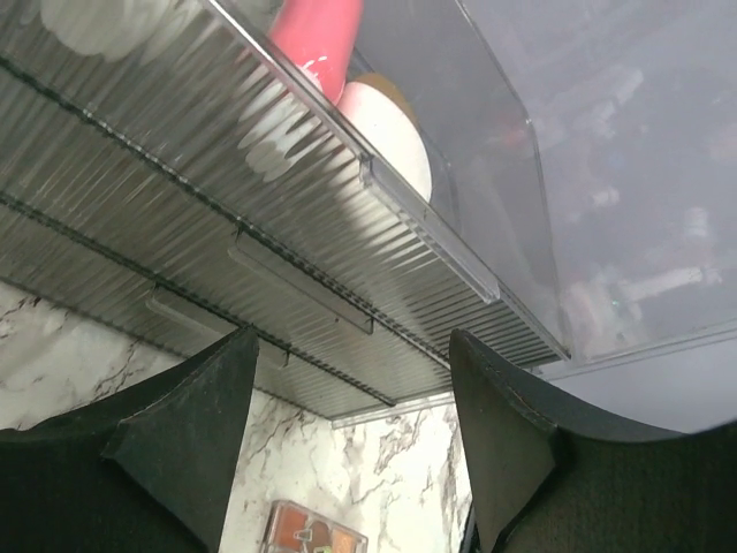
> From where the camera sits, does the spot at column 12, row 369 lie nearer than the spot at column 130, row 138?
No
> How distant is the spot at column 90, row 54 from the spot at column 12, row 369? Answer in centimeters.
The distance of the spot at column 12, row 369 from the spot at column 90, row 54 is about 13.5 cm.
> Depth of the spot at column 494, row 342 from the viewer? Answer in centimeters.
The depth of the spot at column 494, row 342 is 21.3 cm.
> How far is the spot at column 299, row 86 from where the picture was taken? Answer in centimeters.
The camera sees the spot at column 299, row 86 at a depth of 10.6 cm.
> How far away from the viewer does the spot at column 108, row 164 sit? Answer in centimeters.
The range from the camera to the spot at column 108, row 164 is 12.5 cm.
